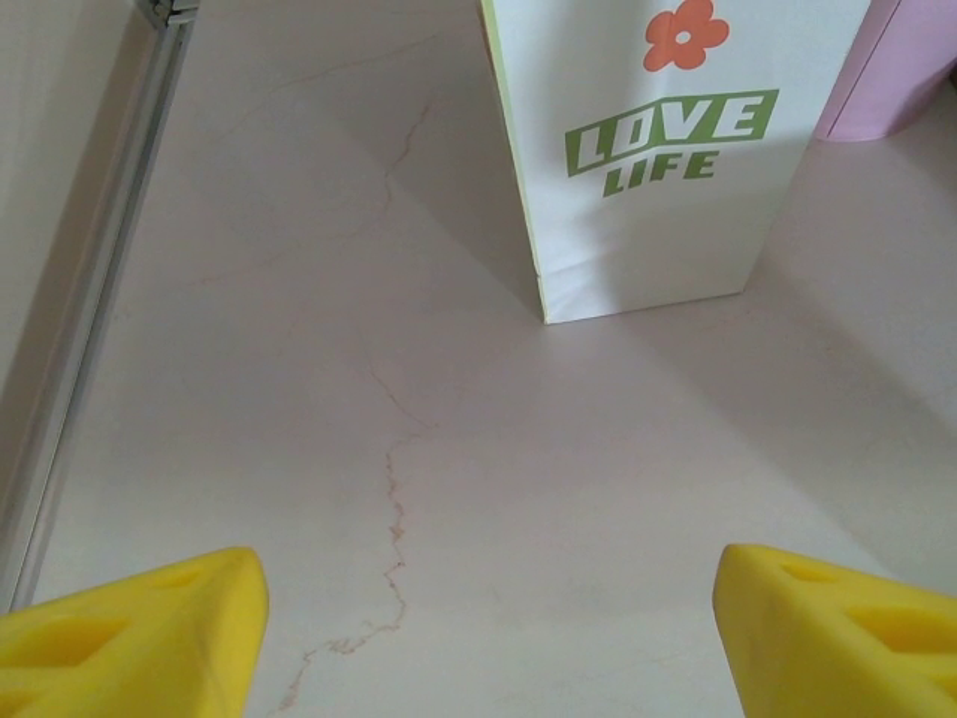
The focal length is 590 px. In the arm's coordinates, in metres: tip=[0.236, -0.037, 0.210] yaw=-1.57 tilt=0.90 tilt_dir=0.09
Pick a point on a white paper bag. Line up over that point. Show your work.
White paper bag: at (663, 115)
Going straight down, the gripper lands at: (541, 615)
Error right in the image ≈ 0.057 m
Error up in the image ≈ 0.157 m
Image right, in the arm's axes = (cos(yaw), sin(yaw)) = (cos(-1.57), sin(-1.57)) = (0.001, -1.000)
Image up, in the arm's axes = (-sin(yaw), cos(yaw)) = (1.000, 0.001)
Move = error right × image right + error up × image up = 0.057 × (0.001, -1.000) + 0.157 × (1.000, 0.001) = (0.157, -0.057) m
Goal = tip + move = (0.236, -0.037) + (0.157, -0.057) = (0.393, -0.094) m
Distance to move = √(0.157² + (-0.057)²) = 0.167 m
Lined up to begin with (within 0.02 m)? 0.167 ≥ 0.02, so no
